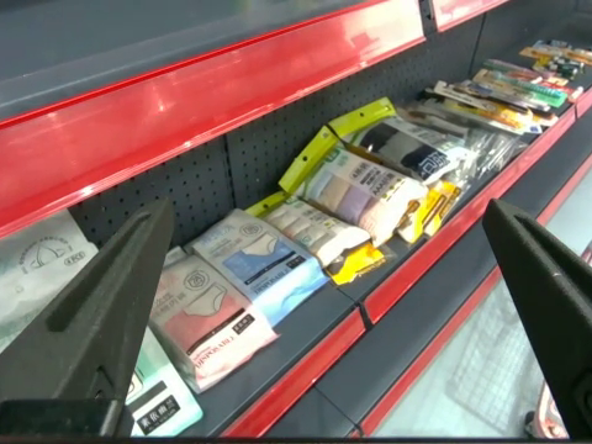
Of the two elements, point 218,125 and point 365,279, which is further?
point 365,279

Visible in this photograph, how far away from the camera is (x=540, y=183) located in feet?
4.70

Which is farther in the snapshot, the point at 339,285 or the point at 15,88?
the point at 339,285

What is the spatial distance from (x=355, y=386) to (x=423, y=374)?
0.809 ft

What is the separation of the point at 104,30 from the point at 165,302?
1.320 feet

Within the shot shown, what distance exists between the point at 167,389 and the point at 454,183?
22.30 inches

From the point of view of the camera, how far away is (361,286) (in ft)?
2.10

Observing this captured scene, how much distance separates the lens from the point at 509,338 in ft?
3.79

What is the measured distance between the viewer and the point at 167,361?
1.569 feet

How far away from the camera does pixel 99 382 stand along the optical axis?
8.5 centimetres

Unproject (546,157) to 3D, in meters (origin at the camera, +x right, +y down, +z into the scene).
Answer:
(0.939, -0.241, 1.519)

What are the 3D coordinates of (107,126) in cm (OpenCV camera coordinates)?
(-8.7, -4.4, 19.1)

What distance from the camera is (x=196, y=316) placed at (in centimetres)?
55.0

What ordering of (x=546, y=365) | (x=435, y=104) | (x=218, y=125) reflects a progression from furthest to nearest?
1. (x=435, y=104)
2. (x=218, y=125)
3. (x=546, y=365)

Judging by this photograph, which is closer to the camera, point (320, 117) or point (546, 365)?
point (546, 365)

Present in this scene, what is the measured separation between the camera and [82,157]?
18.7cm

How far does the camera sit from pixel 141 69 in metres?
0.20

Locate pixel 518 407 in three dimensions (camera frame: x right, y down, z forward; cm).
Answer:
(56.9, 47.4, 102.8)

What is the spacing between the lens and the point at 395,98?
0.98 metres

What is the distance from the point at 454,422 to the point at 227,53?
1060mm

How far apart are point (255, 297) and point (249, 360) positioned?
0.08m

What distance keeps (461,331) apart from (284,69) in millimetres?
1114

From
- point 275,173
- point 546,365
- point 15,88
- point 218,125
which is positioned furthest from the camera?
point 275,173
